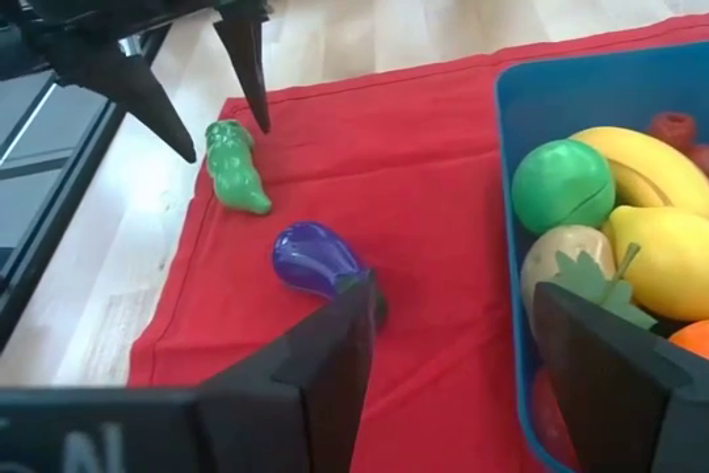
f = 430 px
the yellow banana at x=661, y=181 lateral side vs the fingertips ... right
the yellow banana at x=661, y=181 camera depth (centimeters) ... 20
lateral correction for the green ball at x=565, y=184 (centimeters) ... right: 6
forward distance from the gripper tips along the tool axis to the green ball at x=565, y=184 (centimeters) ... 10
